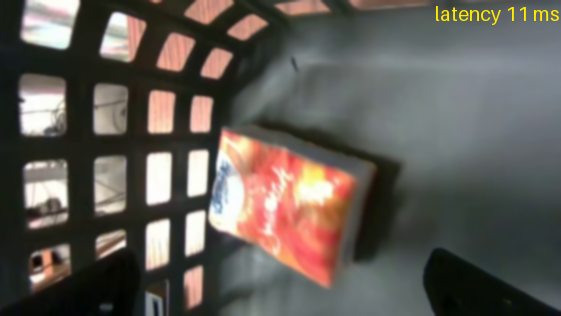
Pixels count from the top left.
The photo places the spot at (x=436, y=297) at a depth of 8.9 centimetres.
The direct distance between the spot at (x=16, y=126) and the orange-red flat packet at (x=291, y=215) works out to 10.4 centimetres.
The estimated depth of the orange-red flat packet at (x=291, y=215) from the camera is 12.9 centimetres.
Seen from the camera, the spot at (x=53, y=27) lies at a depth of 10.1 centimetres.
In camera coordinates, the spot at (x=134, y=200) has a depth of 14.0 centimetres.
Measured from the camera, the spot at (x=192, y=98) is 15.2 centimetres away.
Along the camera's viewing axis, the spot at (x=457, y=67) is 11.6 centimetres out.
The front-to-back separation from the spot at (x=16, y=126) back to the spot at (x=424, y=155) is 2.5 centimetres.
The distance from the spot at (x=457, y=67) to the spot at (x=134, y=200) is 14.9 centimetres.
